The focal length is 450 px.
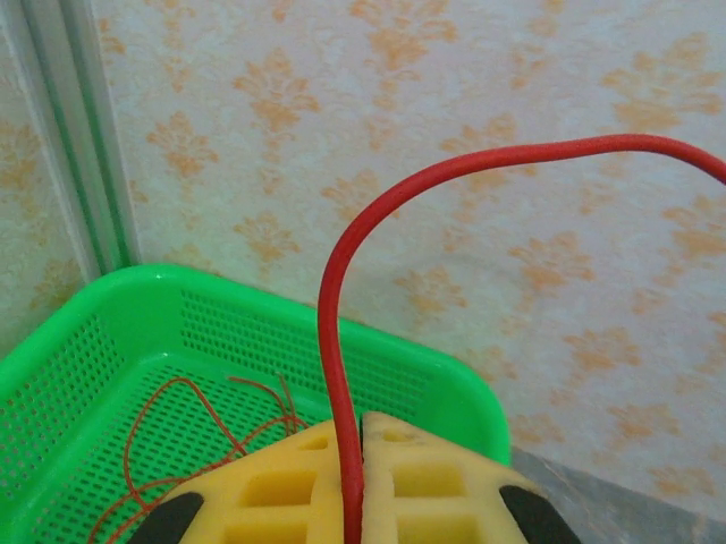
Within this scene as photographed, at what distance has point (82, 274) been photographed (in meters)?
0.406

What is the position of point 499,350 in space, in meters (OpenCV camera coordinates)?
(0.121, 0.066, 0.380)

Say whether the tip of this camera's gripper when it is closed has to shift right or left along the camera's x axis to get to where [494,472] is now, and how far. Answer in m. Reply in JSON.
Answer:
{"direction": "right", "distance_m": 0.019}

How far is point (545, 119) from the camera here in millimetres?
256

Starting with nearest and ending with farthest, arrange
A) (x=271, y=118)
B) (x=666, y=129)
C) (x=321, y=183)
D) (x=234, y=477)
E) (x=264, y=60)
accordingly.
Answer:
(x=234, y=477)
(x=666, y=129)
(x=264, y=60)
(x=271, y=118)
(x=321, y=183)

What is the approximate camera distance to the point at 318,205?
0.339 meters

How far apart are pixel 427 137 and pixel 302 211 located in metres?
0.114

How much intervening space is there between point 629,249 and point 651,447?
0.222m

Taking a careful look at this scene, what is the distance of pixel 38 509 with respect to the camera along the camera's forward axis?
0.337 meters

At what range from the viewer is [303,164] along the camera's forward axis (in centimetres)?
32.0

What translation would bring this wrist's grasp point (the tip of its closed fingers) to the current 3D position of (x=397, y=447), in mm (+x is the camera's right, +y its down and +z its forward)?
(6, -5, -18)

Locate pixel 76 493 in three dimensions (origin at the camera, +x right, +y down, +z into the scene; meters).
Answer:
(-0.222, 0.175, 0.349)

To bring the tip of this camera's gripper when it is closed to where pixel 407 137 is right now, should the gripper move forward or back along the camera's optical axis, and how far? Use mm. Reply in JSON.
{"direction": "forward", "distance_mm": 193}

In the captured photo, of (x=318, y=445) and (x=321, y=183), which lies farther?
(x=321, y=183)

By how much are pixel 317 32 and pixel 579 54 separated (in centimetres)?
14.5

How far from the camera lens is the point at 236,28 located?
27.2cm

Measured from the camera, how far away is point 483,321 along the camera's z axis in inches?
14.37

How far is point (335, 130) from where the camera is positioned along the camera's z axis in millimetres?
297

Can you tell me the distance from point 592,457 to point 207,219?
42.6 centimetres

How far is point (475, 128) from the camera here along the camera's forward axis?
271 millimetres

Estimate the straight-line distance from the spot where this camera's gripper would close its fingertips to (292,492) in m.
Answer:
0.023

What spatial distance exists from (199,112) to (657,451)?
482mm

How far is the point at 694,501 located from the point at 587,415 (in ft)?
0.508

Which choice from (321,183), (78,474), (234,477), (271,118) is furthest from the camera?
(78,474)

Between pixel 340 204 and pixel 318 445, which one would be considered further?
pixel 340 204

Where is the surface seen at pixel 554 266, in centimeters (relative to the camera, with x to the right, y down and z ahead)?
(14.0, -0.4, 31.6)

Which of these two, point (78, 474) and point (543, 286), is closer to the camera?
point (543, 286)
